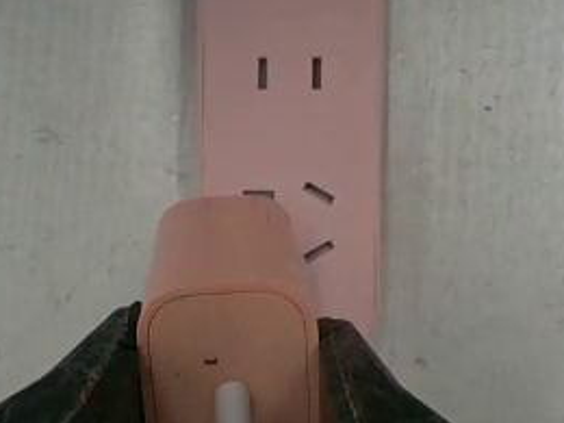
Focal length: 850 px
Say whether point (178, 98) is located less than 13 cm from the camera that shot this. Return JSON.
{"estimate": false}

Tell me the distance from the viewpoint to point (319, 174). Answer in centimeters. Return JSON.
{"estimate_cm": 19.5}

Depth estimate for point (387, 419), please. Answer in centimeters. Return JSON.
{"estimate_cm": 9.6}

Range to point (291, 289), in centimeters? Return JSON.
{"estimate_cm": 13.0}

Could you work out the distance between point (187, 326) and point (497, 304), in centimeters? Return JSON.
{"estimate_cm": 11.9}

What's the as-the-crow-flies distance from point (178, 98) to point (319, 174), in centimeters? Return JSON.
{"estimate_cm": 5.6}

